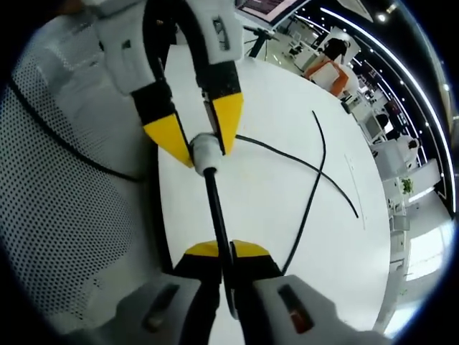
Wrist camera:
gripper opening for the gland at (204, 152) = 1.9 cm
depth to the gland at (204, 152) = 9.7 cm
